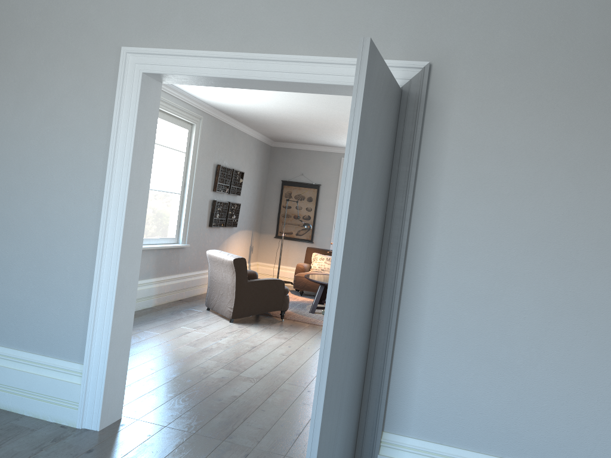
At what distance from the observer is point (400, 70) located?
263 cm

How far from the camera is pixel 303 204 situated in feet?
33.4

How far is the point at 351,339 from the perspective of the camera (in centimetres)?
230

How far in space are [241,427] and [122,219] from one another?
1.49 m

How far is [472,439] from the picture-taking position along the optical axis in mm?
2547

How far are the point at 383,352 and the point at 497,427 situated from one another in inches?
24.9

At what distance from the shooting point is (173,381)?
401 centimetres

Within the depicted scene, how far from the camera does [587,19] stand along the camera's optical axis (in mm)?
2448

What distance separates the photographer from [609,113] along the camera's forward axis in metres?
2.42

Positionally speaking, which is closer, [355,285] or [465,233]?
[355,285]

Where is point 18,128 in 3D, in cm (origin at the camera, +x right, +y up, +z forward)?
(-175, 59, 322)

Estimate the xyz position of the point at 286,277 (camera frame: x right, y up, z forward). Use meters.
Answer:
(-0.38, -1.01, 10.26)

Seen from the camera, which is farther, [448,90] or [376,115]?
[448,90]

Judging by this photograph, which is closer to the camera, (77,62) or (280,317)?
(77,62)

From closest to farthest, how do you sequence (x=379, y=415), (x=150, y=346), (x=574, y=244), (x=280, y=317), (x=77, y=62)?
(x=574, y=244) → (x=379, y=415) → (x=77, y=62) → (x=150, y=346) → (x=280, y=317)

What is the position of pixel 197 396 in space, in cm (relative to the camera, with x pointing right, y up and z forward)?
(-77, -122, 378)

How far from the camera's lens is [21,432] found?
2.90 metres

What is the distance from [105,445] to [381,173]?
208 centimetres

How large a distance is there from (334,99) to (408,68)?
3.48 m

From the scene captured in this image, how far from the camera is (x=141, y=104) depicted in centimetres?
303

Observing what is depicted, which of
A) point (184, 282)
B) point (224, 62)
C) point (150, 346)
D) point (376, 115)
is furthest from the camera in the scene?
point (184, 282)

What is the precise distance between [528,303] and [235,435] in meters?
1.88

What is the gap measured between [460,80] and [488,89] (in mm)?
139
